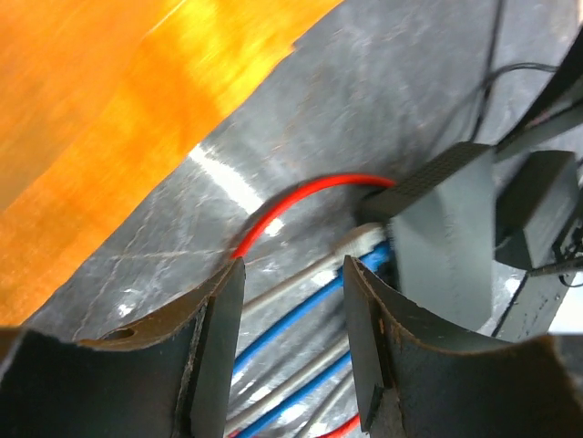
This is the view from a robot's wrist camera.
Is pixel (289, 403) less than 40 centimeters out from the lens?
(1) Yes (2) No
(1)
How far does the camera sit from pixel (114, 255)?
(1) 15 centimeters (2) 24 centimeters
(1)
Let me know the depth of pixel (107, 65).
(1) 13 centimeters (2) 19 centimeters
(1)
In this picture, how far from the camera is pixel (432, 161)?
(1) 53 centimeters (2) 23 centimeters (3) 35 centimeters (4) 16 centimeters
(2)
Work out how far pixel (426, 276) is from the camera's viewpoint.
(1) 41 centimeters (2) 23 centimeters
(2)
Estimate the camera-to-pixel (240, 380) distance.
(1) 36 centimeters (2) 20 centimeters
(2)
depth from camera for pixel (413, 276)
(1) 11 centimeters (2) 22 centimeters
(2)
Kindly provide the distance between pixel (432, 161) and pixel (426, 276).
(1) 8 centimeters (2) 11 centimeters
(1)
